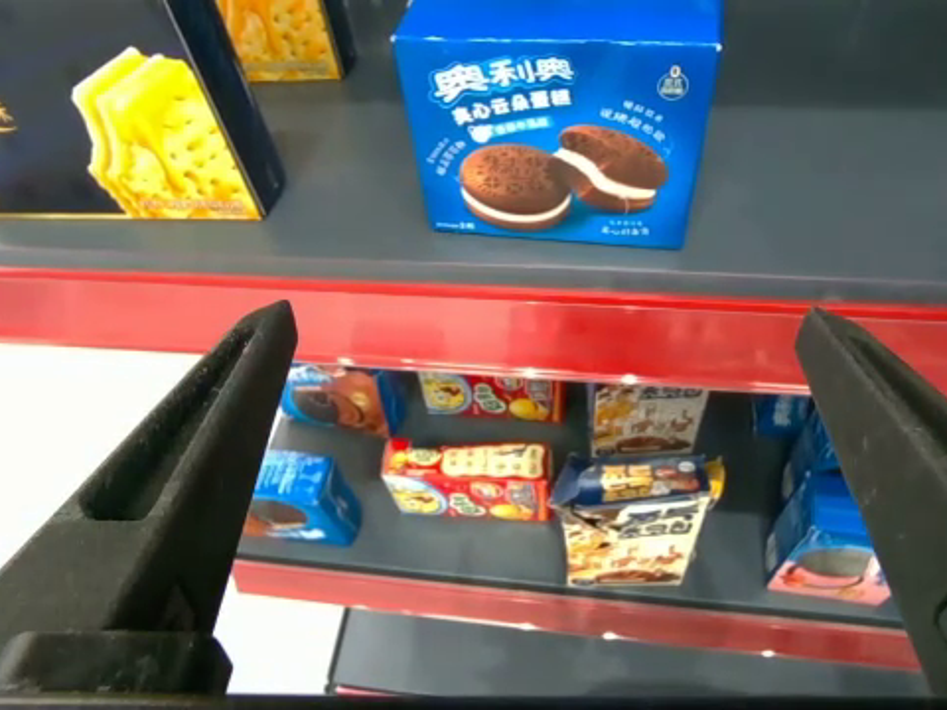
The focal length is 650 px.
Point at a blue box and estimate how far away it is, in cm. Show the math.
Location: (523, 70)
Endpoints: (411, 124), (705, 124)
Apparent span = 705 − 411 = 294 px
Actual span ≈ 10.7 cm
Depth = focal length × actual span / apparent span = 650 × 10.7 / 294 = 23.7 cm
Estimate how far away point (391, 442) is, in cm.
58.9
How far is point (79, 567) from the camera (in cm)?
7.1
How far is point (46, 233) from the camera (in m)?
0.307
